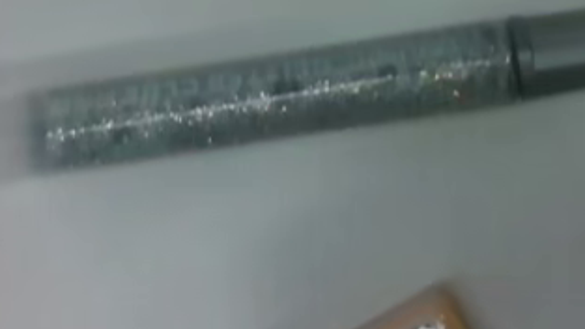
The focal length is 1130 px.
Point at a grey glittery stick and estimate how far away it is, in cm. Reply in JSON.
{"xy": [498, 62], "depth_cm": 17.8}
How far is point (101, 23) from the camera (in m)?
0.193
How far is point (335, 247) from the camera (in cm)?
18.8
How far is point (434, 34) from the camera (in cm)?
18.1
